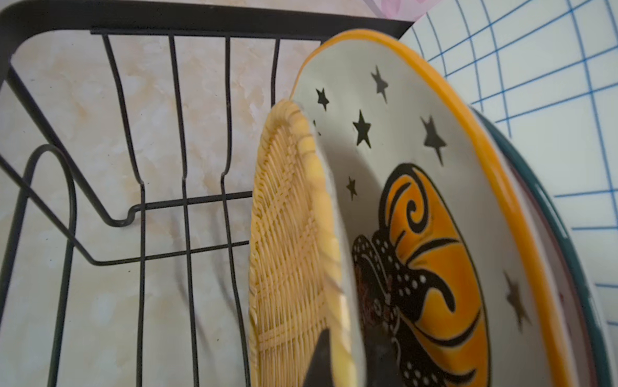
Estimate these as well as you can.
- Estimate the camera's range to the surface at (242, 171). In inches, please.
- Looks like 12.3 in.
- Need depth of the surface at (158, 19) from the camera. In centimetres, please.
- Around 16.5 cm.
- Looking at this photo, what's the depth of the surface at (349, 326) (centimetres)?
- It's 7.5 cm away.
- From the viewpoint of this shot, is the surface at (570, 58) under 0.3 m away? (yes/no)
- Yes.
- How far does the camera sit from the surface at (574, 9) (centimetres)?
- Maybe 12.2 cm.
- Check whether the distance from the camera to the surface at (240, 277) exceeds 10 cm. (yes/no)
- Yes.
